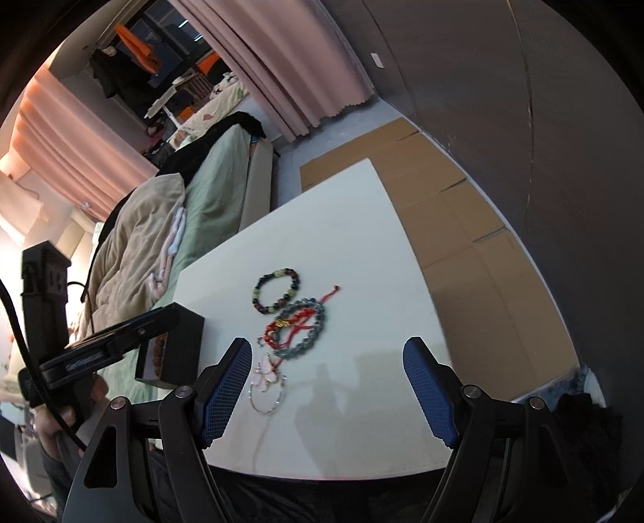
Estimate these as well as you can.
What's the front-to-back distance from the point at (519, 167) to the point at (411, 228), relative to the camera (millimetres)?
369
Going by depth from the camera, is the point at (215, 200) the nearer one relative to the point at (215, 161)?
yep
What distance separates the point at (388, 205) from the camera (millimetres)?
259
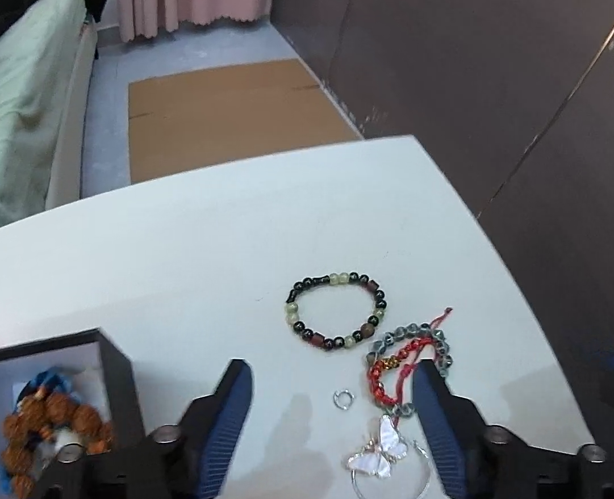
What's the front-to-back distance from the point at (52, 367) to the point at (328, 387), relative to the camera (millimetres)?
55
Going by depth from the camera, is the point at (485, 71) the nearer one relative to the point at (418, 342)?
nope
What distance separates the point at (78, 489) from the camera (millimetres)?
50
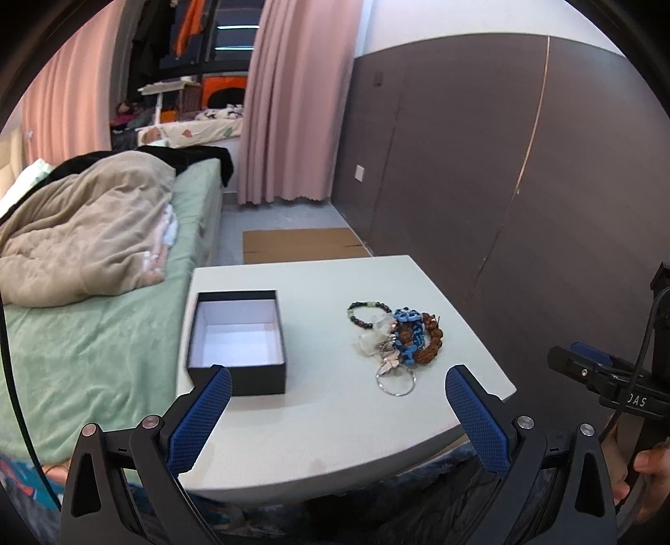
What's the front-to-back distance from the point at (196, 330) to the point at (266, 158), relative to the camera (millimetres)?
1245
Going by depth from the camera, is the point at (320, 256) the nearer one relative to the point at (289, 277)?
nope
What distance separates the point at (321, 229) from the camera (millimetres)?
1591
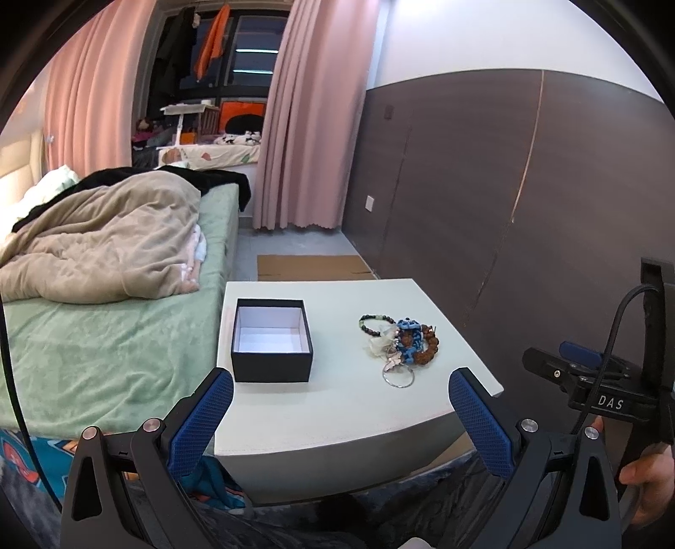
What's the front-to-back distance from the point at (422, 215) to the point at (372, 118), relative to the camera (millimetres)?
369
Going by depth from the camera, is the point at (198, 172) the nearer one relative to the point at (473, 115)?
nope
What distance separates the point at (219, 115) from the camera (millimetres)?
1876
